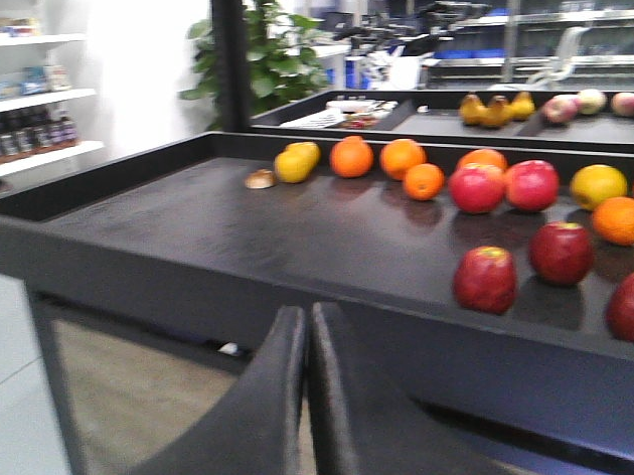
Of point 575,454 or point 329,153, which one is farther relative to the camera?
point 329,153

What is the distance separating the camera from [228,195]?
3.571ft

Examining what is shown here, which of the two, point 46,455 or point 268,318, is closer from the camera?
point 268,318

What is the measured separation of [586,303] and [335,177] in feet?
2.204

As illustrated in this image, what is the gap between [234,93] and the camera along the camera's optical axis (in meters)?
1.387

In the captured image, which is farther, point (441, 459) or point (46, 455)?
point (46, 455)

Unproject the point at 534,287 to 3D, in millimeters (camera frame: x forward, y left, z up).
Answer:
(673, -288, -65)

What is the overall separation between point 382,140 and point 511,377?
91.6 cm

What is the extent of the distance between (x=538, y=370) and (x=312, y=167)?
2.716 ft

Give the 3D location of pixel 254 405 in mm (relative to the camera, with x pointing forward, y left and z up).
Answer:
(78, 10, -26)

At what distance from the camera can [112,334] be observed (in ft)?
2.841

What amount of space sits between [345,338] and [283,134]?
1.369 metres

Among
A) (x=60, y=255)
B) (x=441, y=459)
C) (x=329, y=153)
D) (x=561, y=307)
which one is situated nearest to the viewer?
(x=441, y=459)

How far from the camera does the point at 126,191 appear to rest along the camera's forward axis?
114.6cm

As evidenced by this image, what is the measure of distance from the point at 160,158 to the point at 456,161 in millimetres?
727

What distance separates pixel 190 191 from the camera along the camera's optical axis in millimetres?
1129

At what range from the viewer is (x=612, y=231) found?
76.0 centimetres

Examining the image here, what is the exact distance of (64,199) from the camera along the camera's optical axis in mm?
1023

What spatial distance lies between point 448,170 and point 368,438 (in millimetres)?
1136

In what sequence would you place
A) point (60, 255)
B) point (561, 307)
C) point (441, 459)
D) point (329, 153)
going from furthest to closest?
point (329, 153), point (60, 255), point (561, 307), point (441, 459)

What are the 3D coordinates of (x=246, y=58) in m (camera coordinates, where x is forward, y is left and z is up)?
(1.360, 0.196, 0.496)

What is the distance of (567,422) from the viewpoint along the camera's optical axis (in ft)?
1.541

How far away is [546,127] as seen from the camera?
154.2cm
